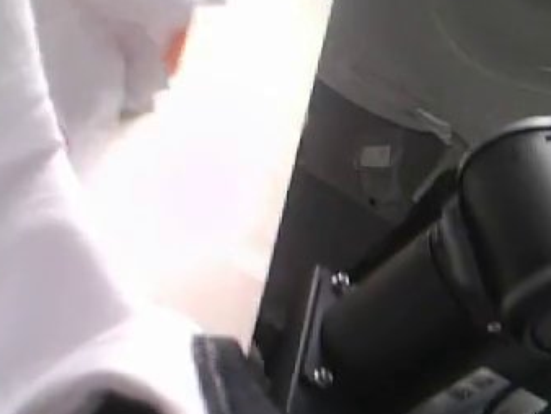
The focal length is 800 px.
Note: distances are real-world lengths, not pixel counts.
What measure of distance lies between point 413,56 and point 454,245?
1.733 m

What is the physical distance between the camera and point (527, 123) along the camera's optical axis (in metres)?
0.380

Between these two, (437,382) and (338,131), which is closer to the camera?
(437,382)

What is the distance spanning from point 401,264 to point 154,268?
127 millimetres

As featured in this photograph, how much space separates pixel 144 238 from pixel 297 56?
0.276 m

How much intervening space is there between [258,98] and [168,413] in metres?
0.501

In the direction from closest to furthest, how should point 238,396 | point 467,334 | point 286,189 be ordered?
1. point 238,396
2. point 467,334
3. point 286,189

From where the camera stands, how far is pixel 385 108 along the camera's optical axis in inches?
82.07

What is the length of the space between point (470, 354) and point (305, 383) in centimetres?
8.6

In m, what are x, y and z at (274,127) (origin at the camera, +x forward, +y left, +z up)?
(0.570, 0.001, 0.056)

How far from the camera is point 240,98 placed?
0.570 metres

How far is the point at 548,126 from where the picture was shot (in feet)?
1.232

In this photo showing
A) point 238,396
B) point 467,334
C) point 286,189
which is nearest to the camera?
point 238,396

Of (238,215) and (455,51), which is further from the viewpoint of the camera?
(455,51)

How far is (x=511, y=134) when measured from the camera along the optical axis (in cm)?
37.7

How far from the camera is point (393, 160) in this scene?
1.963 metres

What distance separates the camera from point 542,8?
194.8 centimetres

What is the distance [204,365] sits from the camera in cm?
10.4

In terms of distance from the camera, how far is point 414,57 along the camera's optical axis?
6.711 ft

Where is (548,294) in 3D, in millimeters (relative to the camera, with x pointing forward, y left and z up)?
(325, -103, -33)

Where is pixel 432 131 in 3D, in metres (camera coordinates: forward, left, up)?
(2.152, -0.406, 0.199)

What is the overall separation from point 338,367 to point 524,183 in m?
0.137

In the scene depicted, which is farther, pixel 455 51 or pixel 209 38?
pixel 455 51
